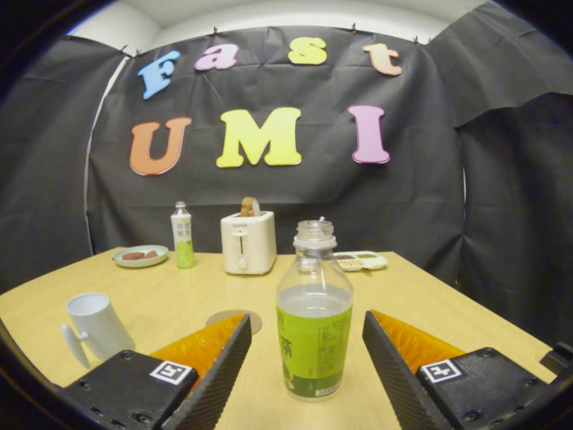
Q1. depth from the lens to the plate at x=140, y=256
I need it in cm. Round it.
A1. That's 66 cm.

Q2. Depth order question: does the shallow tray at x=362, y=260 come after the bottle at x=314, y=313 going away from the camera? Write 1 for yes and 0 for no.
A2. 1

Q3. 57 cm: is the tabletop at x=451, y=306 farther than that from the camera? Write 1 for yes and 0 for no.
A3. 0

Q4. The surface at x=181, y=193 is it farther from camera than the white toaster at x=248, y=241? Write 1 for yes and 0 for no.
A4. 1

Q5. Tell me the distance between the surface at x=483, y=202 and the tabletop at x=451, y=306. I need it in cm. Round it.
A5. 63 cm

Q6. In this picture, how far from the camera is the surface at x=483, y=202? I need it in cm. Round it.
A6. Approximately 64 cm.

